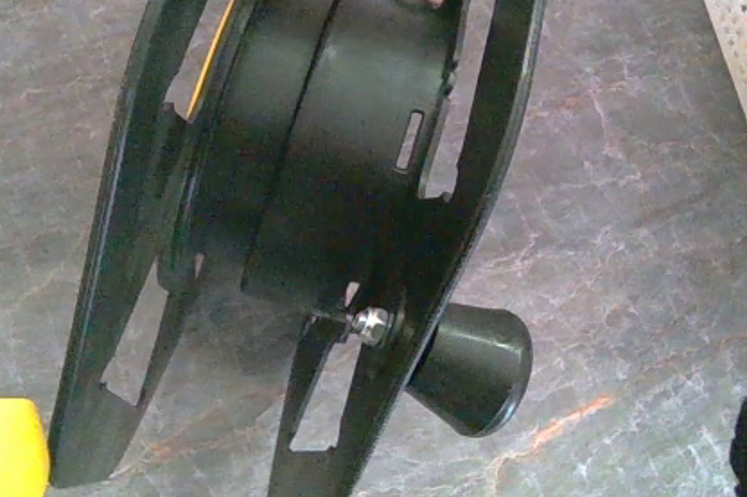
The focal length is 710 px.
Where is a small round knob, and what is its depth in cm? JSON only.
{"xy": [473, 365], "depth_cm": 15.7}
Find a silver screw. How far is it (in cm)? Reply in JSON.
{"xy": [370, 320], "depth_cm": 16.2}
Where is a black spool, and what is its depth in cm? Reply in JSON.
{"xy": [329, 153], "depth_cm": 20.0}
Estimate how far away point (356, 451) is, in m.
0.157
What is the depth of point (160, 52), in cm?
13.1
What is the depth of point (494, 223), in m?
0.411
